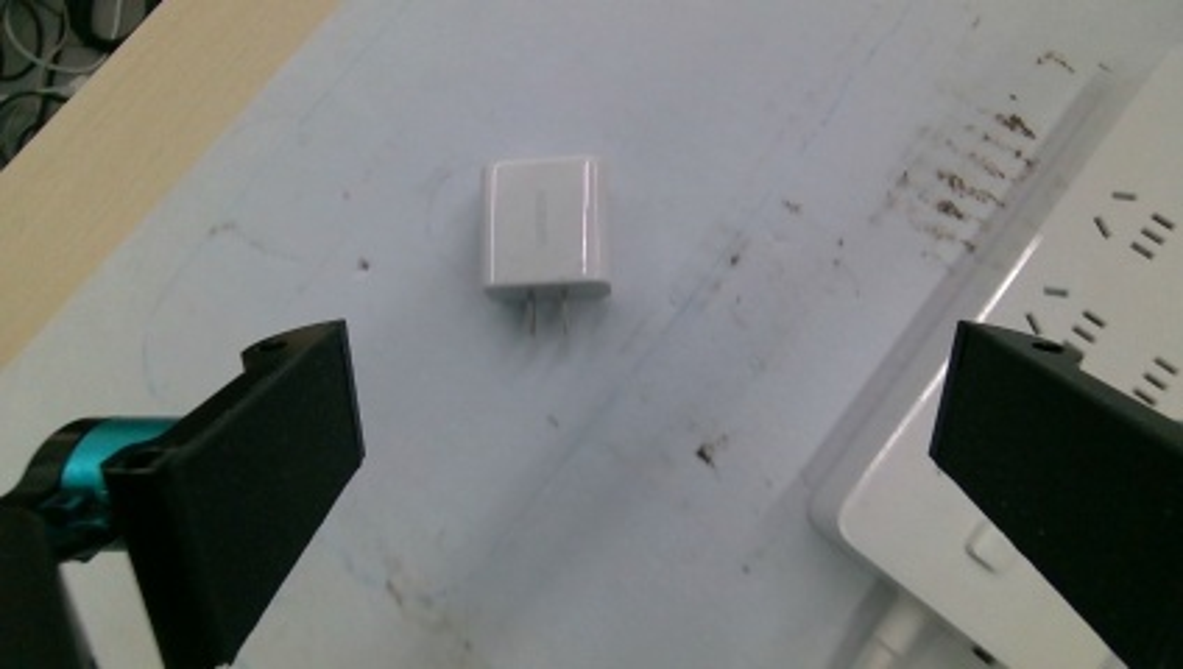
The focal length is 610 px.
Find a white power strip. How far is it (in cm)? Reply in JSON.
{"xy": [1061, 319], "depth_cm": 19.8}
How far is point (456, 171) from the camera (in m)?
0.253
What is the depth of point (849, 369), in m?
0.227
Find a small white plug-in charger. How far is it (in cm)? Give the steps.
Location: (542, 227)
Endpoints: (483, 248), (603, 239)
Size in pixels = sqrt((603 - 483)**2 + (248 - 239)**2) = 120 px
Physical size ~ 4.3 cm
Distance = focal length * physical size / size in pixels = 610 * 4.3 / 120 = 21.9 cm
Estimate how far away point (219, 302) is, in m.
0.250
